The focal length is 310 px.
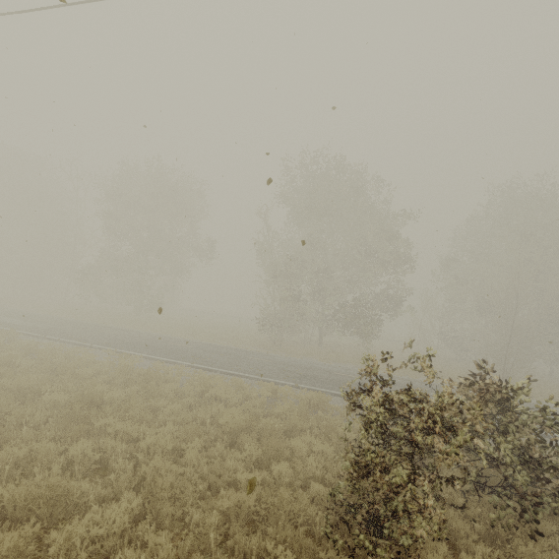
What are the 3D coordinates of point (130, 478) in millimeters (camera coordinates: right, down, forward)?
(-2576, 3455, 5276)

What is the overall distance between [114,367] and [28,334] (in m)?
7.74

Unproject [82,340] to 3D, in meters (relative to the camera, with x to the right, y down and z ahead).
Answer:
(-10.55, 3.28, 16.61)

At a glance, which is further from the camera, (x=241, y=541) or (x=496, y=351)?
(x=496, y=351)

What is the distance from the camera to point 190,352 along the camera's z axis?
1693cm

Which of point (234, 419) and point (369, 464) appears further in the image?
point (234, 419)

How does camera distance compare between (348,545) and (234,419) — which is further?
(234,419)

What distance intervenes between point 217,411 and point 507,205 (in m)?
30.5

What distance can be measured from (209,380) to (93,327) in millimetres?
14302

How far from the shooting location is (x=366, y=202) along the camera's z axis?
26.8 m

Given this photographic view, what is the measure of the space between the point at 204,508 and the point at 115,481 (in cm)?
174

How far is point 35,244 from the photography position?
3317 cm

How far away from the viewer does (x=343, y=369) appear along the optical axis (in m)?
18.5

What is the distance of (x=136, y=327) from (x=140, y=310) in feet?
16.1

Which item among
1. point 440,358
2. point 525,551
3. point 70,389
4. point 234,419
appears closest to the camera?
point 525,551

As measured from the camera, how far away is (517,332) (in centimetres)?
2197

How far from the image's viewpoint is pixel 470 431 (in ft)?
19.7

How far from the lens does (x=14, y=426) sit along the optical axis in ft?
22.4

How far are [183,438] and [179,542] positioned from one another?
8.44 ft

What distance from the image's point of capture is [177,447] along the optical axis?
6801 mm

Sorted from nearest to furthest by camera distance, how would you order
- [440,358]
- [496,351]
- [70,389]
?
1. [70,389]
2. [496,351]
3. [440,358]

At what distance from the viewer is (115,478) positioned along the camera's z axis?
5.43m
